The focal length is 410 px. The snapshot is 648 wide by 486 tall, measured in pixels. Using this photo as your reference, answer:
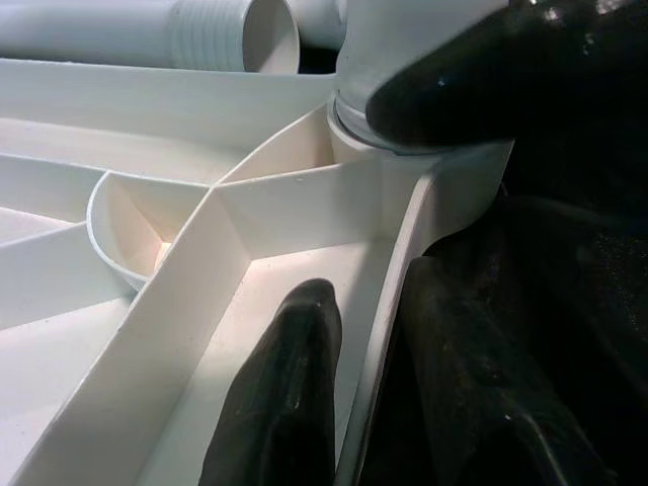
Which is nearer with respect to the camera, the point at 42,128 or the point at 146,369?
the point at 146,369

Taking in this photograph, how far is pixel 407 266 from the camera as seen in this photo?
89mm

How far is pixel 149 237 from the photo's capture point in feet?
0.444

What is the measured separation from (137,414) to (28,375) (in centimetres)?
5.5

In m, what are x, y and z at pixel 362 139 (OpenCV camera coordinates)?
(0.010, -0.029, 0.117)

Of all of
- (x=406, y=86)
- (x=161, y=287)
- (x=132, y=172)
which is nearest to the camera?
(x=406, y=86)

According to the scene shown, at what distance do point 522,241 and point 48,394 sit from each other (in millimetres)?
146

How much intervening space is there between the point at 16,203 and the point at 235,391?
159 millimetres

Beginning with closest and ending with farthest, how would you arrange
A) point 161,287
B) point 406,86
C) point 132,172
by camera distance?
1. point 406,86
2. point 161,287
3. point 132,172

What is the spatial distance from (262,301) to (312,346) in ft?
0.221

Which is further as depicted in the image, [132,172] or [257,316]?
[132,172]

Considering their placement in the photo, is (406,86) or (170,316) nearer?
(406,86)

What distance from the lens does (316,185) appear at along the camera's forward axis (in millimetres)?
124

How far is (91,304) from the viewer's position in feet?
0.463

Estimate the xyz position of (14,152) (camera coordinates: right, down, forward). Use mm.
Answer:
(-157, -45, 203)

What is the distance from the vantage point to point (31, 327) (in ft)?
0.465

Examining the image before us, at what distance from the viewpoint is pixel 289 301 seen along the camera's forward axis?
0.080 m

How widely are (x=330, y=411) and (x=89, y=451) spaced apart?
5.7 centimetres

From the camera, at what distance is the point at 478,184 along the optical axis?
4.51 inches

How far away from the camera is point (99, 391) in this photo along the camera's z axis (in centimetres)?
9.0

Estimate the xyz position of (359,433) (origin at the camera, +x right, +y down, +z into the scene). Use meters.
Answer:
(0.005, 0.032, 0.068)

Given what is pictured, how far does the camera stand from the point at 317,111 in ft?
0.459

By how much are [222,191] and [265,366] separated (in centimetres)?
7.2
